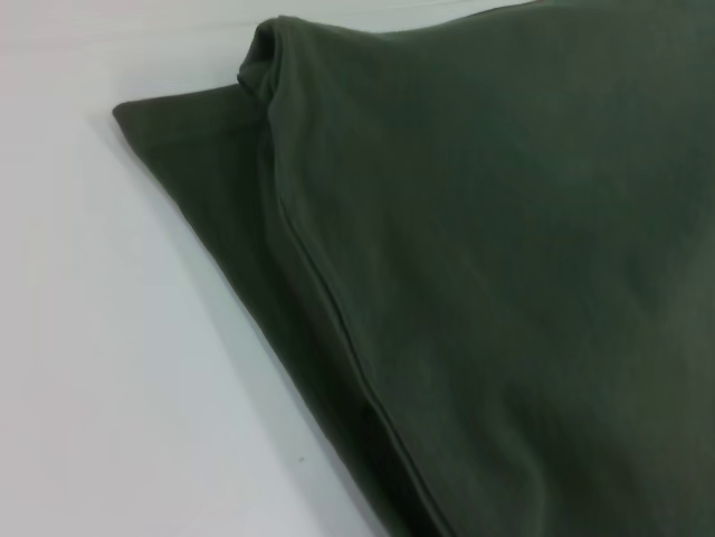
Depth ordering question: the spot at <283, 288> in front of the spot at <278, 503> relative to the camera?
No

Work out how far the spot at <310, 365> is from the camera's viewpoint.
0.217 m

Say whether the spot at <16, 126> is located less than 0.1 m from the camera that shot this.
No

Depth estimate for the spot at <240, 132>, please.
0.258 m

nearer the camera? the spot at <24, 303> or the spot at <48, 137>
The spot at <24, 303>

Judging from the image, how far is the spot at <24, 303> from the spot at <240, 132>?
0.098 m

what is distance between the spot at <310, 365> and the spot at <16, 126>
0.132 m

